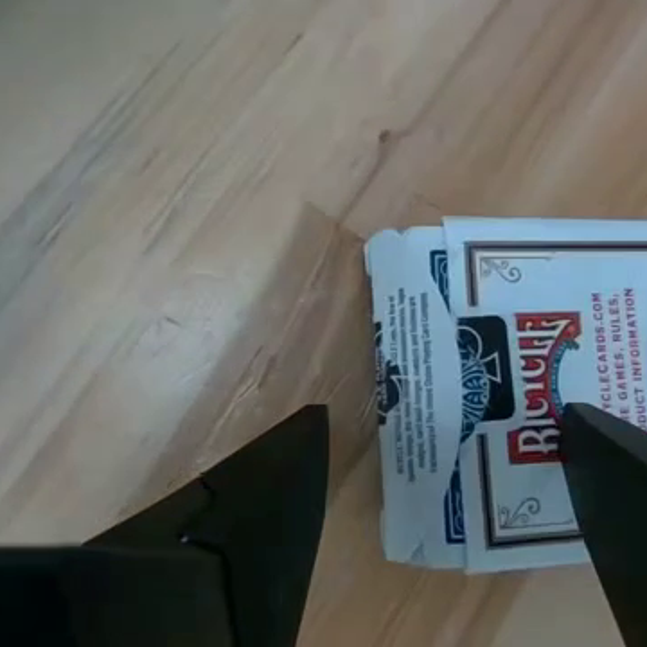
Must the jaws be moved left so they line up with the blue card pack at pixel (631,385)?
No.
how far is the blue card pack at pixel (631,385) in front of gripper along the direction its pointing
0.007 m.
